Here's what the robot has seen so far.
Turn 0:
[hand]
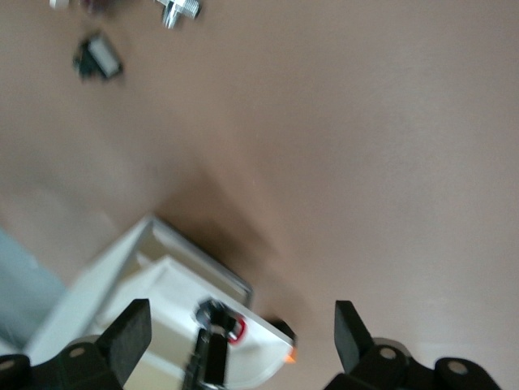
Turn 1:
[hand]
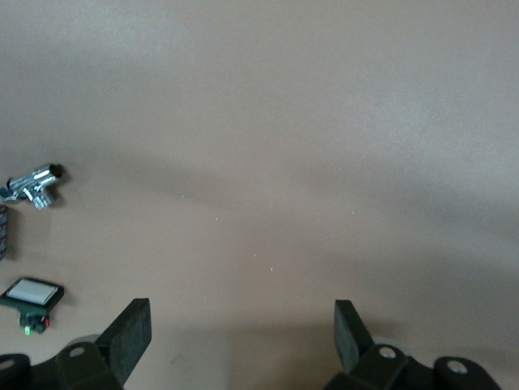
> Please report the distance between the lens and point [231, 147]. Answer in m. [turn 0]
0.467
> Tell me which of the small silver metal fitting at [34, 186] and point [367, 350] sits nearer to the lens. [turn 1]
point [367, 350]
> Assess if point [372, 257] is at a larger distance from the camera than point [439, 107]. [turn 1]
yes
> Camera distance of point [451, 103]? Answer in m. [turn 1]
0.304
